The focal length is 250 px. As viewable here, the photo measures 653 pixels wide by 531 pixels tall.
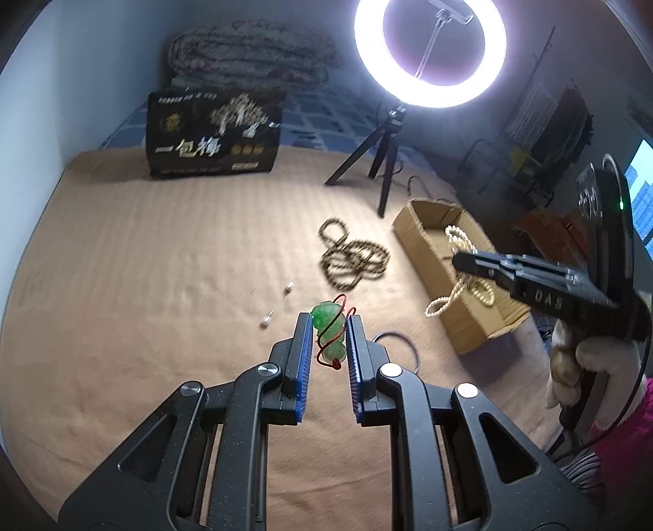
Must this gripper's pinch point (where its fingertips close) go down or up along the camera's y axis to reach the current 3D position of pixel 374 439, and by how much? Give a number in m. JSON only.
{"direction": "down", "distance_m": 0.154}

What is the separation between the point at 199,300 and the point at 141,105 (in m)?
0.835

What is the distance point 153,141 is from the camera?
0.296 metres

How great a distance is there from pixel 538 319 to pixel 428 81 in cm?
127.9

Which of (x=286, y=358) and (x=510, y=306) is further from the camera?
(x=510, y=306)

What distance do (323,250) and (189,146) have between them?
0.276m

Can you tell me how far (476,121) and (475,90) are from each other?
5.710 ft

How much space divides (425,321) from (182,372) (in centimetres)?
30.9

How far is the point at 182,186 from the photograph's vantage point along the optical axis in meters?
0.356

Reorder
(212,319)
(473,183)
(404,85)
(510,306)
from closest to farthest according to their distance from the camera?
(212,319)
(404,85)
(510,306)
(473,183)

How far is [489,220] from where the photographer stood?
1.429 meters

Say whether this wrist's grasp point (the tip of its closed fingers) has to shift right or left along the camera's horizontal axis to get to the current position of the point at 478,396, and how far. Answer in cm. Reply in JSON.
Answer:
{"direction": "right", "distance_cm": 4.8}

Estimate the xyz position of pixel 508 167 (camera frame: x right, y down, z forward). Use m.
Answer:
(1.583, -0.788, 1.677)

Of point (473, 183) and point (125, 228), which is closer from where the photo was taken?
point (125, 228)

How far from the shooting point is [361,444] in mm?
202

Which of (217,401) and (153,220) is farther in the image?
(153,220)

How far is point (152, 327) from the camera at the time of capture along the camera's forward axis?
0.701 feet

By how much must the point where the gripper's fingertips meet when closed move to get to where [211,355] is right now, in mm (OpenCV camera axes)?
(-117, 64, 91)

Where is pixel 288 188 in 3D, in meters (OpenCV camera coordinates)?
(-0.069, -0.121, 0.429)

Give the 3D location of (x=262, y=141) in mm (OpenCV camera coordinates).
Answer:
(-113, -201, 391)

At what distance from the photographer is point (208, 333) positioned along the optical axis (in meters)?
0.235

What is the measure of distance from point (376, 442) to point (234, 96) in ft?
1.648

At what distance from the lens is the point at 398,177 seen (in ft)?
1.942

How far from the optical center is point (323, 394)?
230 millimetres

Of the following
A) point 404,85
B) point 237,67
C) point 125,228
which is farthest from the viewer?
point 237,67

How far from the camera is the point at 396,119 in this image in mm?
373

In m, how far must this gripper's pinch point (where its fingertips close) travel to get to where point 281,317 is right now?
0.155
